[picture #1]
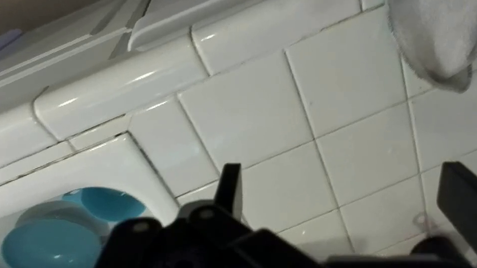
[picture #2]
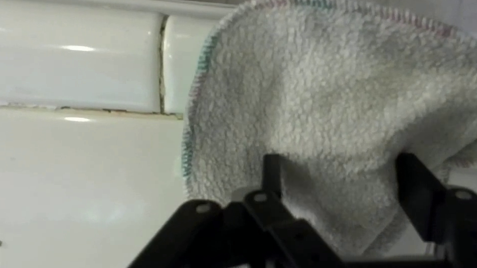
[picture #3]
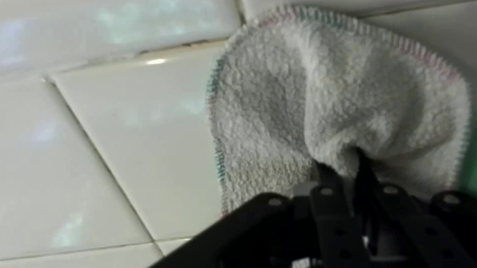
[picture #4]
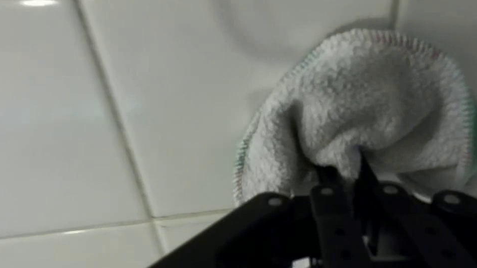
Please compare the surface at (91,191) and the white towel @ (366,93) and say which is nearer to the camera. white towel @ (366,93)
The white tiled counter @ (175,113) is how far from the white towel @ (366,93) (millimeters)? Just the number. 76
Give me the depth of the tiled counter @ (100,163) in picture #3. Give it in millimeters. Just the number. 183
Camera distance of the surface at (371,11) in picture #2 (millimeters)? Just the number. 136
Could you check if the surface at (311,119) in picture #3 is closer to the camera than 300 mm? Yes.
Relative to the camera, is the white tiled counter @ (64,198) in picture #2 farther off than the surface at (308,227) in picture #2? Yes.
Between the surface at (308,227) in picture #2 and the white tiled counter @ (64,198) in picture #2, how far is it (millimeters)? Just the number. 128
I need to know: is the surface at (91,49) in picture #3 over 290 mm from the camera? No.
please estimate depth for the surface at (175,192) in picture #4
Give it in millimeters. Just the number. 179
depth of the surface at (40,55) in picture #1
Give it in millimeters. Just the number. 651
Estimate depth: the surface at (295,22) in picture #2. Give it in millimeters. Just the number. 142
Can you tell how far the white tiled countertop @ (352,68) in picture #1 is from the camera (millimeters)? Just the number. 366
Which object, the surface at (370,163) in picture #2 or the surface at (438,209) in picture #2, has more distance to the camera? surface at (370,163) in picture #2
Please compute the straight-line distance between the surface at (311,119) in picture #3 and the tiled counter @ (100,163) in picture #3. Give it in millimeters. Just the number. 104
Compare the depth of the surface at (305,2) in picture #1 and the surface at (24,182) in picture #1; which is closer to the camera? surface at (305,2) in picture #1
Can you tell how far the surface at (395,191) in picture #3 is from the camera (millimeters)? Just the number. 122
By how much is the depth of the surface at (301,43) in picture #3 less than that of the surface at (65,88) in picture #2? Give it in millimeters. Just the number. 32
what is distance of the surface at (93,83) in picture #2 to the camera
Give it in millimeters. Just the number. 164
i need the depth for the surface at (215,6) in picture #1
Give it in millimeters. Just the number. 386
